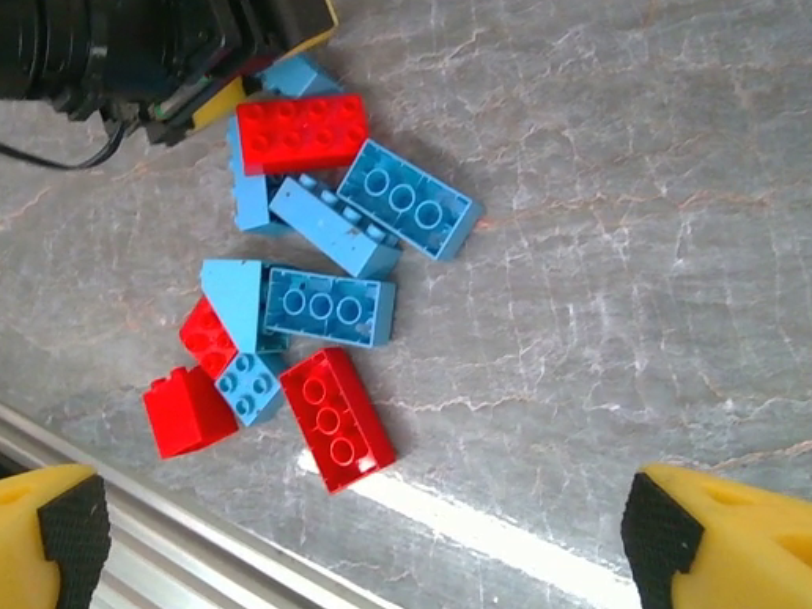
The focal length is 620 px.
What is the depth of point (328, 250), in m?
0.297
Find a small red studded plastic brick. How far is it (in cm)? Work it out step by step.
Location: (290, 136)
Edge pixels: (240, 140), (367, 129)
Size in pixels = sqrt((367 - 240)^2 + (140 - 129)^2) = 127 px
Real size: about 6.3 cm
Distance = focal length * real size / size in pixels = 620 * 6.3 / 127 = 30.8 cm
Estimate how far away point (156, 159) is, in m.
0.398
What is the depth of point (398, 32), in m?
0.325
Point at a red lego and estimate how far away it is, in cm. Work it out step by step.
Location: (326, 392)
Edge pixels: (308, 359), (364, 476)
Size in pixels = sqrt((364 - 308)^2 + (476 - 359)^2) = 130 px
Real size: about 6.3 cm
Distance = focal length * real size / size in pixels = 620 * 6.3 / 130 = 30.0 cm
